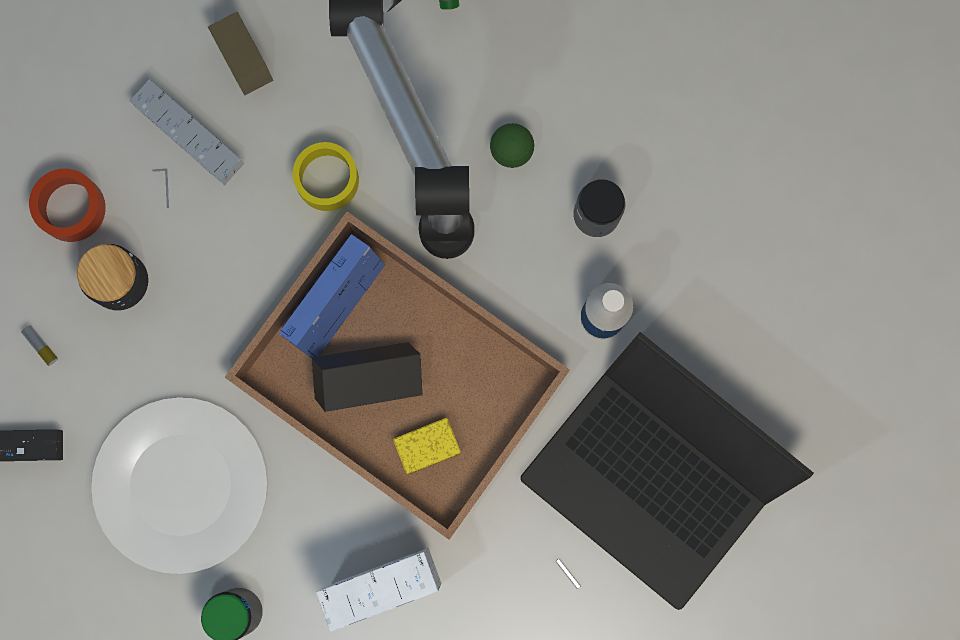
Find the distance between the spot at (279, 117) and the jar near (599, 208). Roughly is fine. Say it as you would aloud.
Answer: Fifty-one centimetres.
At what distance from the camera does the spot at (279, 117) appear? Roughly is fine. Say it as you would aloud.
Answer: Two hundred forty-two centimetres.
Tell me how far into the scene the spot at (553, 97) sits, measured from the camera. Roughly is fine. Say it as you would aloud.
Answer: Two hundred forty-three centimetres.
